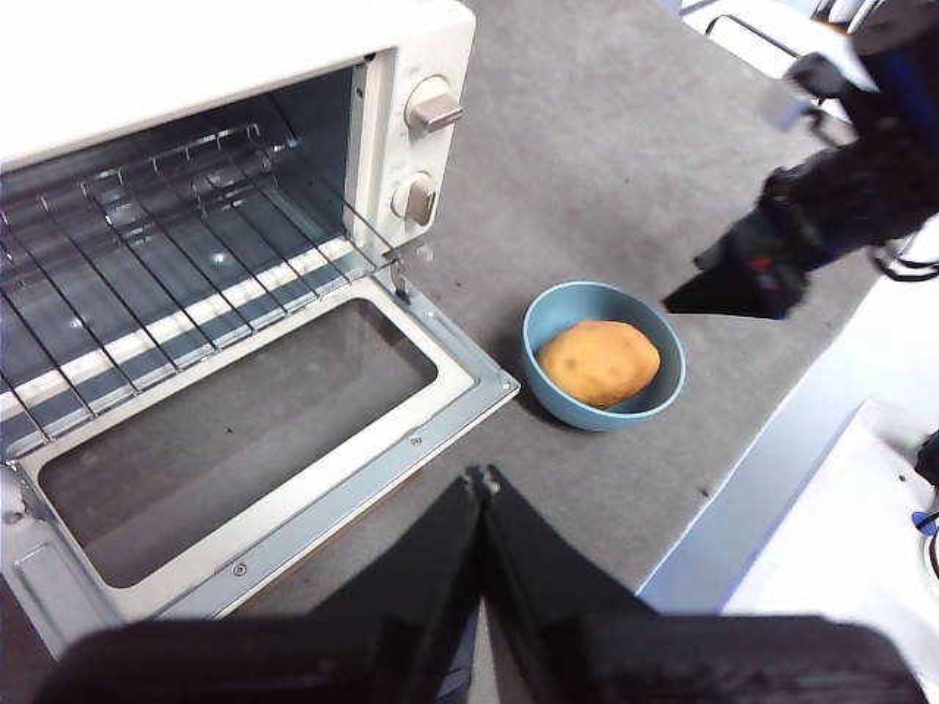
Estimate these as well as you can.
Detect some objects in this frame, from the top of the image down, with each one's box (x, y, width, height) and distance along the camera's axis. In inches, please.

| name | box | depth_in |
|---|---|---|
| white toaster oven | [0, 0, 518, 654] | 16.9 |
| blue bowl | [522, 282, 163, 149] | 20.2 |

